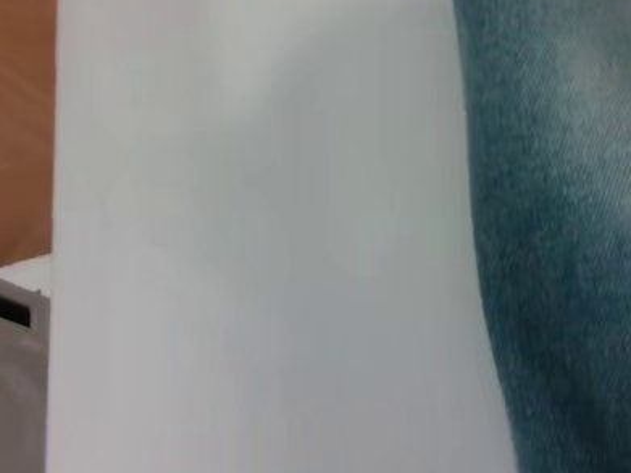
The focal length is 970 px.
The camera is separated from the spot at pixel (x=228, y=49) by 285 mm.
Straight-line distance, the spot at pixel (x=184, y=433) to the spot at pixel (x=434, y=141): 98 mm.
Between the spot at pixel (x=373, y=215) and the spot at pixel (x=228, y=49), the distance is 72 mm.
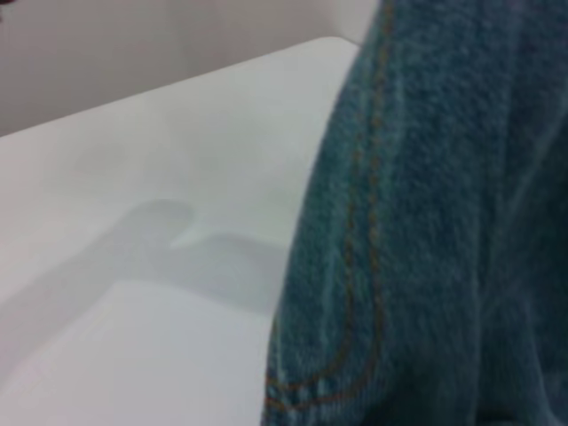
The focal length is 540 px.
The camera is separated from the spot at pixel (x=59, y=154) by 543 mm.
Straight-line distance, the spot at pixel (x=237, y=333) to the spot at pixel (x=32, y=216): 241 mm.
Between the spot at pixel (x=229, y=351) and the spot at pixel (x=62, y=248), the distance is 182 mm.
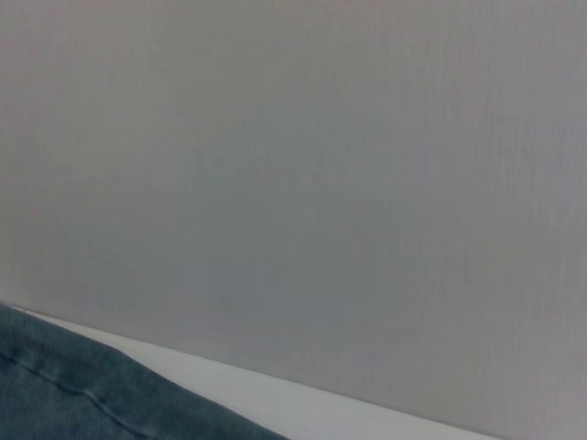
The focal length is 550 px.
The camera is separated from the spot at pixel (x=363, y=48) by 281 mm.
Straight-line distance, the spot at pixel (x=271, y=102) to the spot at pixel (x=233, y=177): 57 mm.
Between the spot at pixel (x=322, y=42) and the spot at pixel (x=363, y=48), the distance is 22 mm.
